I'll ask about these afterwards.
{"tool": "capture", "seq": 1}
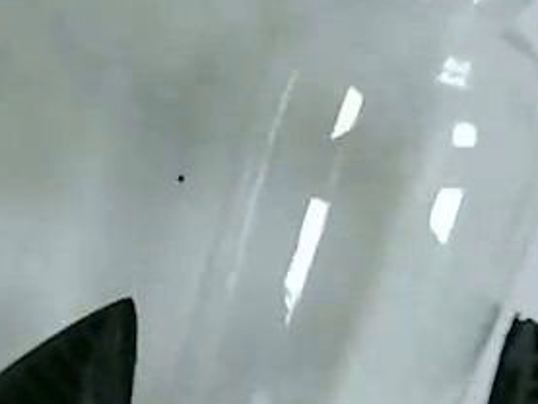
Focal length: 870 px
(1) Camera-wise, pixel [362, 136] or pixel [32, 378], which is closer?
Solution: Pixel [32, 378].
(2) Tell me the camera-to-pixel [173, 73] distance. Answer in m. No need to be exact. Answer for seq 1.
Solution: 0.14 m.
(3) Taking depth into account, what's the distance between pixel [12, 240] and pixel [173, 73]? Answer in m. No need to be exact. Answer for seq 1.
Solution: 0.04 m.
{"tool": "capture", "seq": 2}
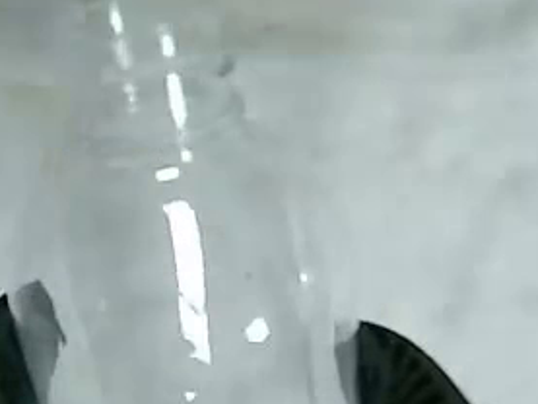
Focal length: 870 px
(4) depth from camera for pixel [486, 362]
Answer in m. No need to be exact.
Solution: 0.18 m.
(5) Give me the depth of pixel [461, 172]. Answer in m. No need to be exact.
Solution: 0.16 m.
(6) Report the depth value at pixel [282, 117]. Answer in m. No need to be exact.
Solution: 0.16 m.
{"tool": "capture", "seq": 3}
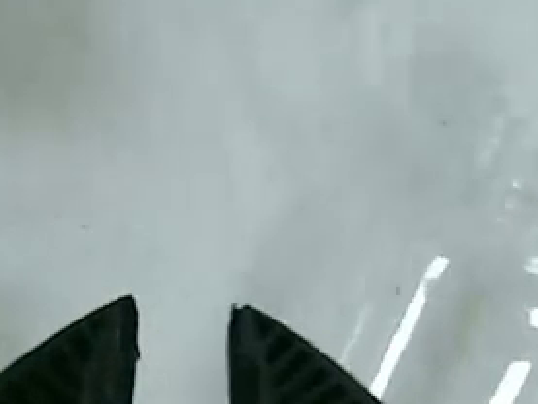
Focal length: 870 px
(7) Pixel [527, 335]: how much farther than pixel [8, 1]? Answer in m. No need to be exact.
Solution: 0.03 m.
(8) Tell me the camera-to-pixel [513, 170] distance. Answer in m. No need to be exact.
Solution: 0.18 m.
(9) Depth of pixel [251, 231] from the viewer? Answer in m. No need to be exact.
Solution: 0.18 m.
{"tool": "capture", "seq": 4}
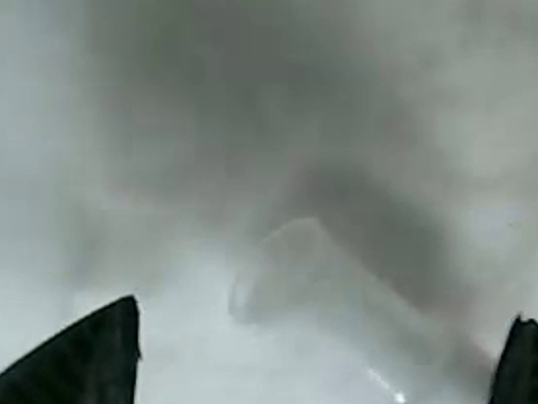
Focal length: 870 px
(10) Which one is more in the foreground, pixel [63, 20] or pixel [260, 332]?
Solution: Pixel [63, 20].
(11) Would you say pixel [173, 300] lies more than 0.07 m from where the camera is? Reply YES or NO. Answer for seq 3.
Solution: YES.
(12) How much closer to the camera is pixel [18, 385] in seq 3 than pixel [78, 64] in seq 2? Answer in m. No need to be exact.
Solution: 0.04 m.
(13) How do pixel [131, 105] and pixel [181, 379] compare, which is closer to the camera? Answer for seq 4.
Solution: Pixel [131, 105].
